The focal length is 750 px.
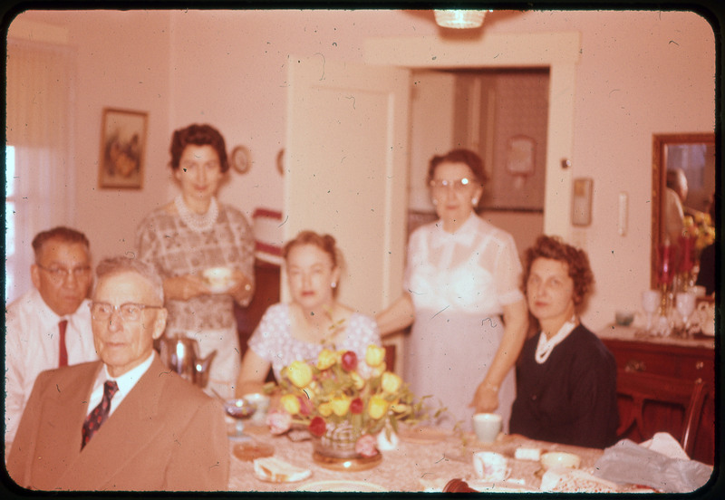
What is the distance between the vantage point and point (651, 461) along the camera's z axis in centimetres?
180

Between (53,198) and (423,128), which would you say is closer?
(53,198)

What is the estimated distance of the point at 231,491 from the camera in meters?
1.70

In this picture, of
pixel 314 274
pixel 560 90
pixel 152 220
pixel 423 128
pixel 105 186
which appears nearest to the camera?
pixel 314 274

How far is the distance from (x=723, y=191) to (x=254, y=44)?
328cm

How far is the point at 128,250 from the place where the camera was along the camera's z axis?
14.9 feet

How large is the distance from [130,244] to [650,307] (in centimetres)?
296

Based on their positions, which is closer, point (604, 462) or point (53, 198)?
point (604, 462)

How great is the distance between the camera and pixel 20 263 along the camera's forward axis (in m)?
3.93

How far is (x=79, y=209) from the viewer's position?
423cm

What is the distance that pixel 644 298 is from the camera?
349 centimetres

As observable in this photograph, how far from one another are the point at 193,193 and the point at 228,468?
1.57 metres

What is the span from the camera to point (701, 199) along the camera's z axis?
3.62 m

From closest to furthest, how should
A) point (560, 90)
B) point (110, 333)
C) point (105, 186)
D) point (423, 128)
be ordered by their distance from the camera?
point (110, 333) → point (560, 90) → point (105, 186) → point (423, 128)

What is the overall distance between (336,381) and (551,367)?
0.91 meters

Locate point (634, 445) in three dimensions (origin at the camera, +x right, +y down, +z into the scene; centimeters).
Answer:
(68, 48, 186)

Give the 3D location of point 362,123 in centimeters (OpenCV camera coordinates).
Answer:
(0, -65, 386)

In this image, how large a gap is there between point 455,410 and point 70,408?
165 centimetres

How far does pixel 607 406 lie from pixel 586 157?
5.79ft

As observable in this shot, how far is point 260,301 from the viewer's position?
434cm

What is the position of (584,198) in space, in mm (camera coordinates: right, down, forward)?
(1121, -258, 3770)

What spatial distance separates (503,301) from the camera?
290 centimetres

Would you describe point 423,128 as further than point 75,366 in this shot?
Yes
